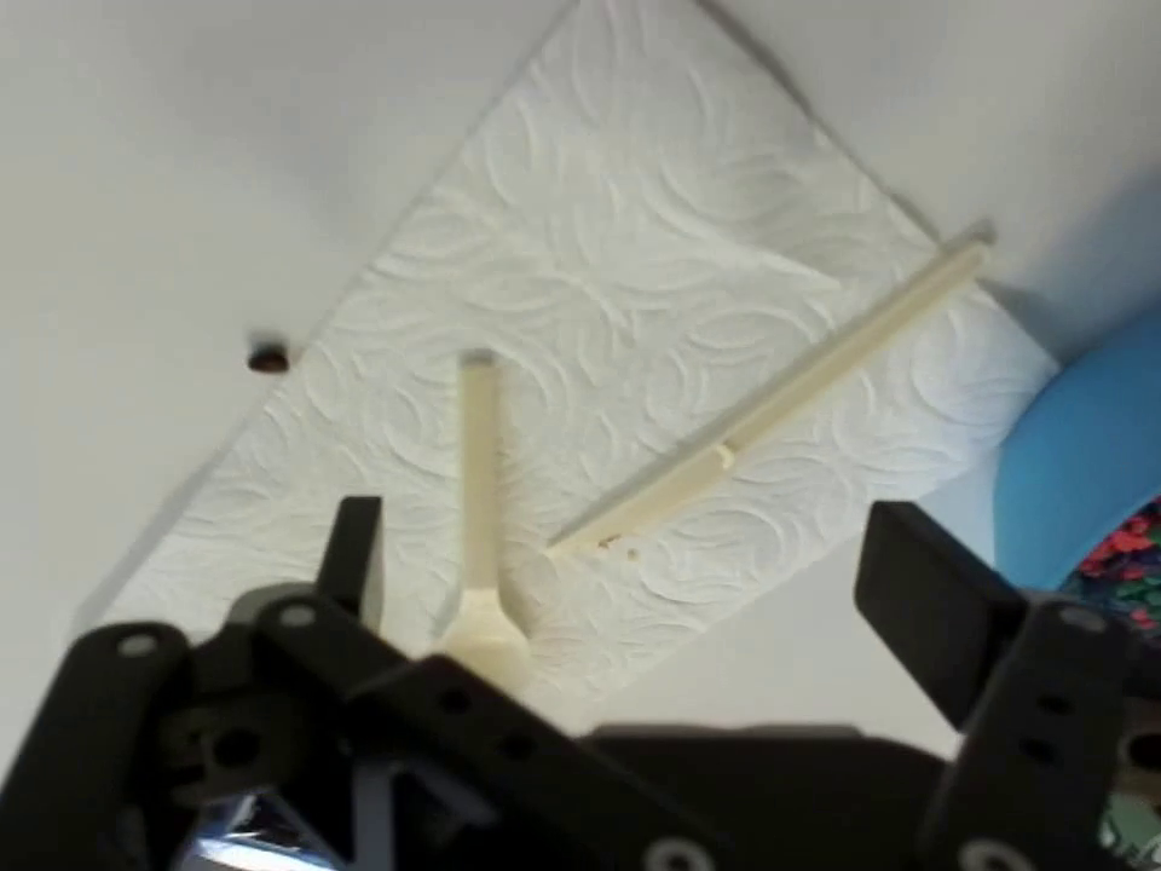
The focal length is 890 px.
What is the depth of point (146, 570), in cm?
28.3
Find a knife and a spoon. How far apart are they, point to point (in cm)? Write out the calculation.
Knife: pixel (797, 394), depth: about 24.8 cm
Spoon: pixel (481, 483), depth: about 26.5 cm
Difference in the image plane: about 9.1 cm
Depth difference = 26.5 - 24.8 = 1.7 cm
Distance = sqrt(difference in the image plane^2 + depth difference^2) = sqrt(9.1^2 + 1.7^2) = 9.3 cm
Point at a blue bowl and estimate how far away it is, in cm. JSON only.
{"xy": [1085, 440], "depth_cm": 21.7}
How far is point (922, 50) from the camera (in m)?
0.189
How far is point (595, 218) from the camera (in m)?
0.212
